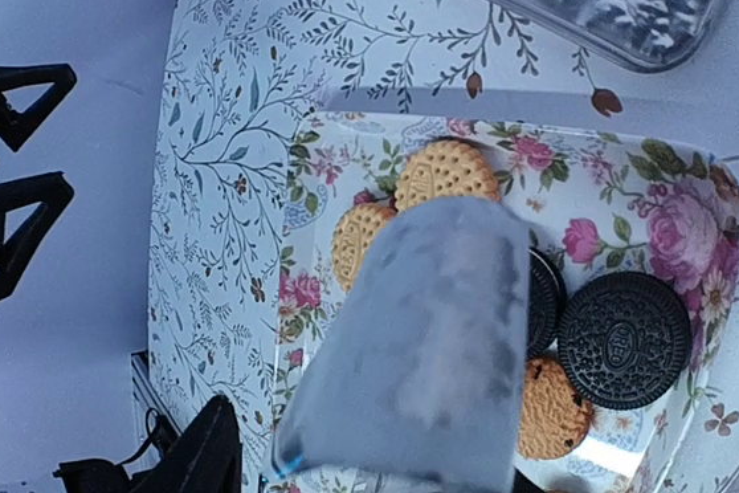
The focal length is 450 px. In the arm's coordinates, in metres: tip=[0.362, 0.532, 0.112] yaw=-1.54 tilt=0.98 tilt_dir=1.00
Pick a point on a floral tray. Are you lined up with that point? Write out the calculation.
Floral tray: at (608, 202)
Where the gripper would land if it went straight down: (529, 323)
Error right in the picture: about 0.031 m
Error up in the picture: about 0.045 m
Picture right, in the arm's axes = (cos(yaw), sin(yaw)) = (cos(-1.54), sin(-1.54)) = (0.031, -1.000)
Picture up, in the arm's axes = (-sin(yaw), cos(yaw)) = (1.000, 0.031)
Move = error right * picture right + error up * picture up = 0.031 * (0.031, -1.000) + 0.045 * (1.000, 0.031) = (0.046, -0.030) m
Target = tip + move = (0.362, 0.532) + (0.046, -0.030) = (0.408, 0.502) m
Length of the move = sqrt(0.046^2 + (-0.030)^2) = 0.055 m
Lined up (within 0.02 m)? 0.055 >= 0.02, so no
